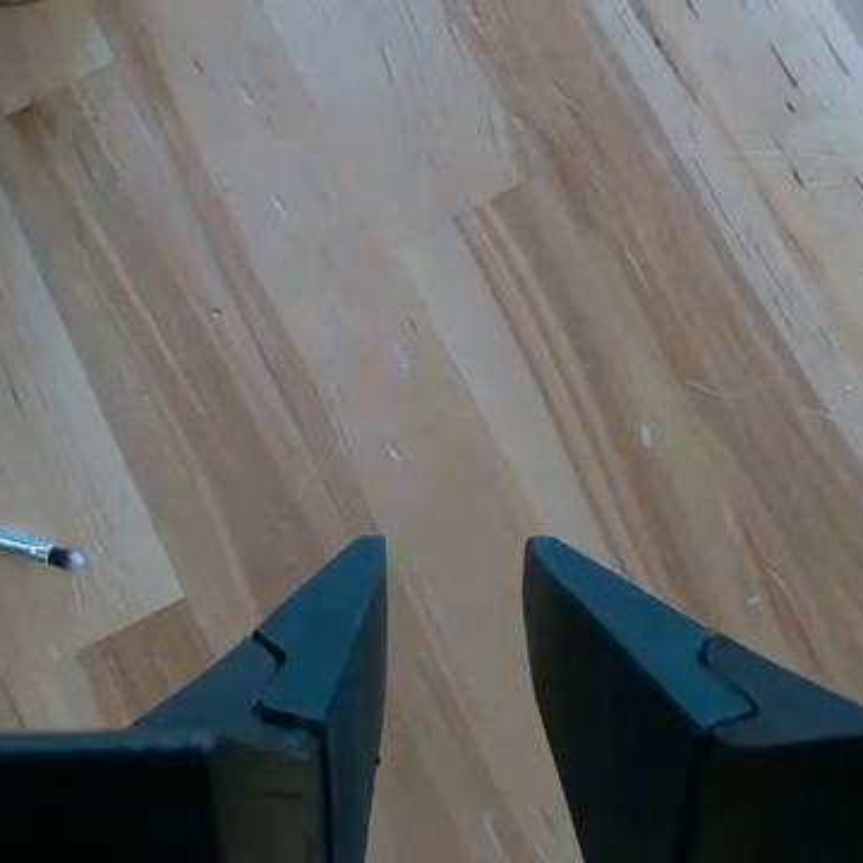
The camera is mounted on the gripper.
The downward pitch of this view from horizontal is 82°.
